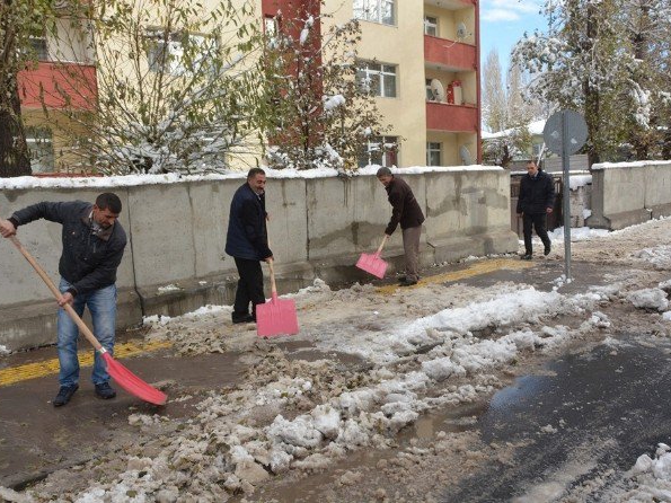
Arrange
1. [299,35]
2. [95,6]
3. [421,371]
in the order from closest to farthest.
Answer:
[421,371] < [95,6] < [299,35]

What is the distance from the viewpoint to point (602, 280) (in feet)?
27.5

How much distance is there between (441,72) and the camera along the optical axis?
2754 centimetres

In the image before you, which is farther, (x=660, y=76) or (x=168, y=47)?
(x=660, y=76)

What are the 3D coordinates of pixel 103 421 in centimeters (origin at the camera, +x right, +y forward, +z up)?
(-160, 419, -117)

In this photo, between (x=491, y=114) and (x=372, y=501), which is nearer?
(x=372, y=501)

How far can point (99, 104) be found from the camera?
753cm

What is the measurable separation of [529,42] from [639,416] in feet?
53.4

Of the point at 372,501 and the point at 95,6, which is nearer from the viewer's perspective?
the point at 372,501

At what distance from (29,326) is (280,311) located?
2.46 m

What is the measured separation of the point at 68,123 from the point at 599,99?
15.1 m

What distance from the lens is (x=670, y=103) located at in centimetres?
1871

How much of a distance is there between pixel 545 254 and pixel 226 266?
6.23 m

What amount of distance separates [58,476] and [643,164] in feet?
54.8

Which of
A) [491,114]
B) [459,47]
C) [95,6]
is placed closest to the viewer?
[95,6]

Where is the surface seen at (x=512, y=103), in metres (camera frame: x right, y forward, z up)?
(18.54, 63.03, 15.52)

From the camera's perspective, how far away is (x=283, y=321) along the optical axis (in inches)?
236

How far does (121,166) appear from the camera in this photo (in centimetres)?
793

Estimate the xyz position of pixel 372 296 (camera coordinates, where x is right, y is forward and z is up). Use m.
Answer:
(0.49, 8.02, -0.59)

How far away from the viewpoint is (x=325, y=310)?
7260 millimetres

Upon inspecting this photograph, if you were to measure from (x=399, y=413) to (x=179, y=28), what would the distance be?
5.84m

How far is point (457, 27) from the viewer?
2797 cm

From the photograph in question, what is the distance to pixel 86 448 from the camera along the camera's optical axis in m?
3.77
